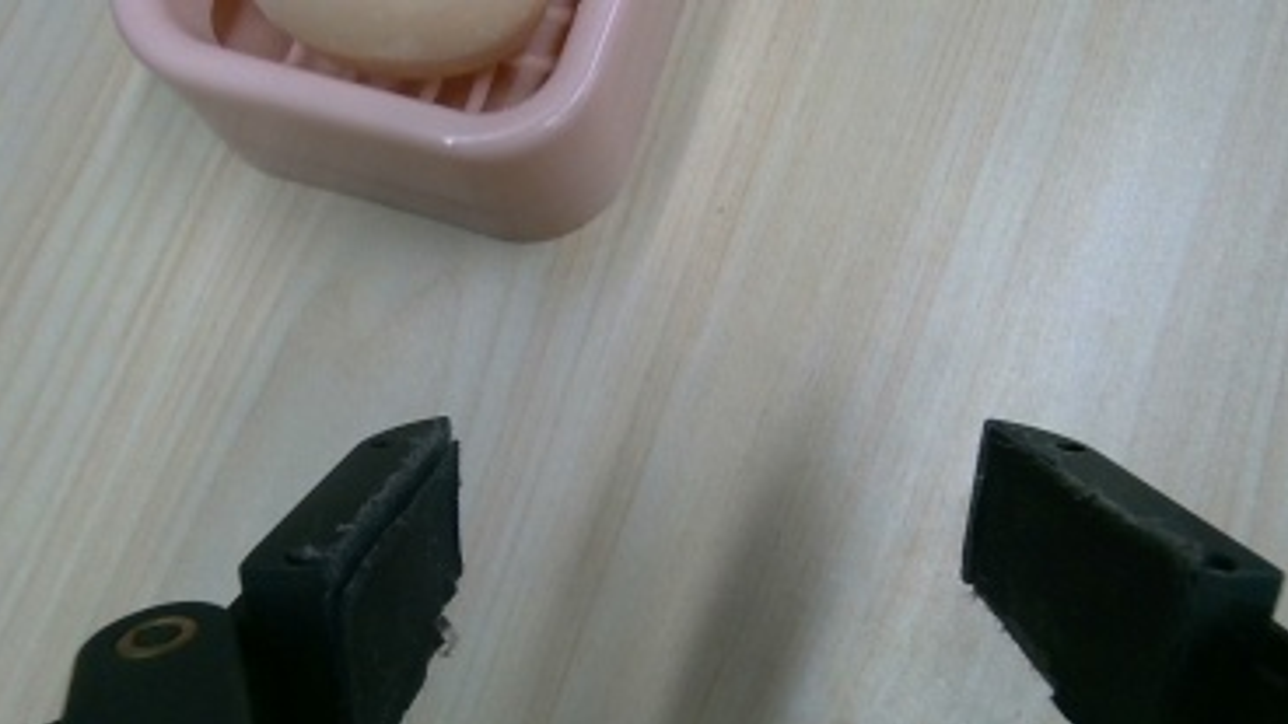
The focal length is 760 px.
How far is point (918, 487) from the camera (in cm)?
13.9
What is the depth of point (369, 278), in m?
0.148
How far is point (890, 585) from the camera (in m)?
0.137
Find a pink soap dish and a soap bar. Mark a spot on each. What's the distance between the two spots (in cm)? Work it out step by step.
Pink soap dish: at (491, 148), depth ≈ 11.7 cm
Soap bar: at (407, 40), depth ≈ 11.7 cm
Gap in the image plane ≈ 2.2 cm
Depth gap = 11.7 - 11.7 = 0.0 cm
Total distance = sqrt(gap in the image plane^2 + depth gap^2) = sqrt(2.2^2 + 0.0^2) = 2.2 cm
